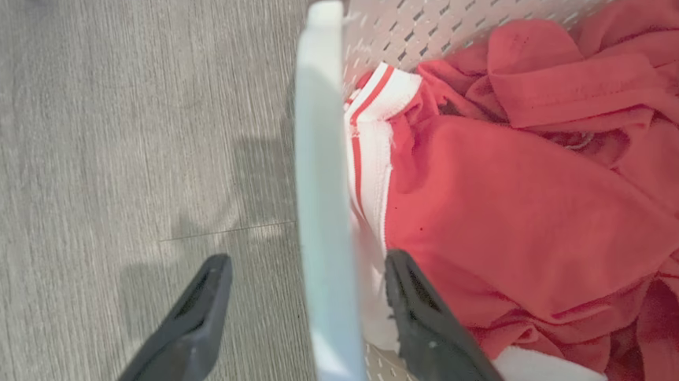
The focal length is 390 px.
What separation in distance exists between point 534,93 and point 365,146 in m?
0.086

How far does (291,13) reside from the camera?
0.830ft

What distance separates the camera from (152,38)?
0.789ft

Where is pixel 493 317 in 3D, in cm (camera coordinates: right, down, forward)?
(7.7, 6.4, 19.3)

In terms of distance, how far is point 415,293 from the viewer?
0.262ft

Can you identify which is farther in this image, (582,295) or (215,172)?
(215,172)

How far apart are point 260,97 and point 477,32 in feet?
0.423

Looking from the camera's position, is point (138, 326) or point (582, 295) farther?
point (138, 326)

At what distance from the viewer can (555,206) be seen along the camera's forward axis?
0.193 meters

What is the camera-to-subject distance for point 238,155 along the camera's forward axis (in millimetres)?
240

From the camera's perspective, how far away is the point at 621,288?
19.6cm

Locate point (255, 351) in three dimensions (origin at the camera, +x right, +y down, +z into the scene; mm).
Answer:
(-53, 101, 232)

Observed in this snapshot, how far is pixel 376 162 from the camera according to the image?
18.3 cm

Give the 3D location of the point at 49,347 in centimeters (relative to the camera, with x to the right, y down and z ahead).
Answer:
(-17.9, 9.7, 21.9)

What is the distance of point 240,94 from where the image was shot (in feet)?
0.799

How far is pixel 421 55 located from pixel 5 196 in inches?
10.22

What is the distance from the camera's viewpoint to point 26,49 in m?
0.232

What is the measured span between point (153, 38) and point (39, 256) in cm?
15.3

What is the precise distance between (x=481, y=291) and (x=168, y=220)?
0.184 m

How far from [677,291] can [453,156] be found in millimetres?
137
